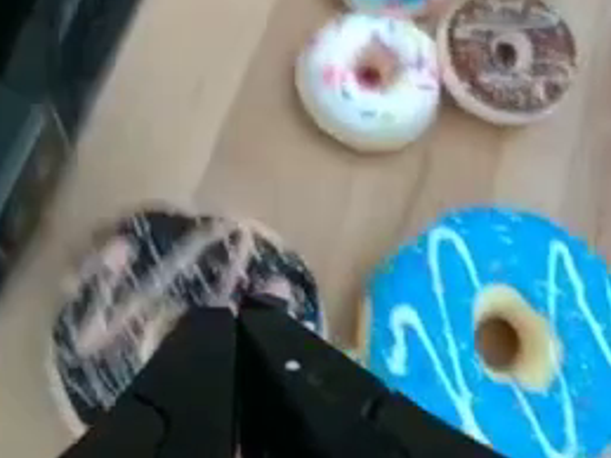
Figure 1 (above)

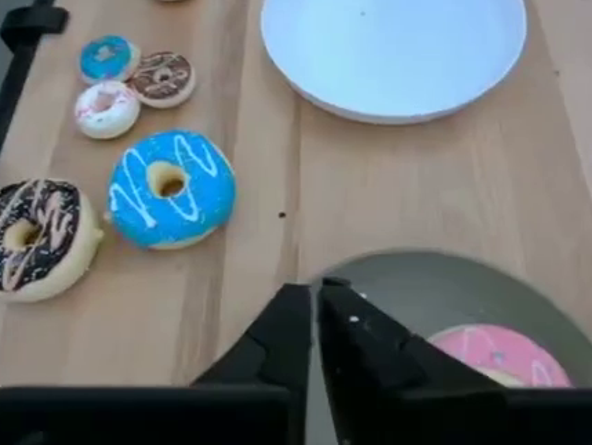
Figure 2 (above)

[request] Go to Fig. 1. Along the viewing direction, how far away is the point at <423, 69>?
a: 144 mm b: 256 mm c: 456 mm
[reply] b
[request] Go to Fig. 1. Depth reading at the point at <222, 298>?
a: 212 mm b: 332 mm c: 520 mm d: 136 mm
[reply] a
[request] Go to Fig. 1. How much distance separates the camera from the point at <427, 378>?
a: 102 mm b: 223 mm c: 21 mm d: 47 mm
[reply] b
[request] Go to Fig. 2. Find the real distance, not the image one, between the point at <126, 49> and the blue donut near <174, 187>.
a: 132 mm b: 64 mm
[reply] a
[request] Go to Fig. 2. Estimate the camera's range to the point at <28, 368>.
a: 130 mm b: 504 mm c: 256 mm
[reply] c
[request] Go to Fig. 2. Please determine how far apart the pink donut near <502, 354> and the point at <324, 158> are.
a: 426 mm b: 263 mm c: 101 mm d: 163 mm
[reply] d
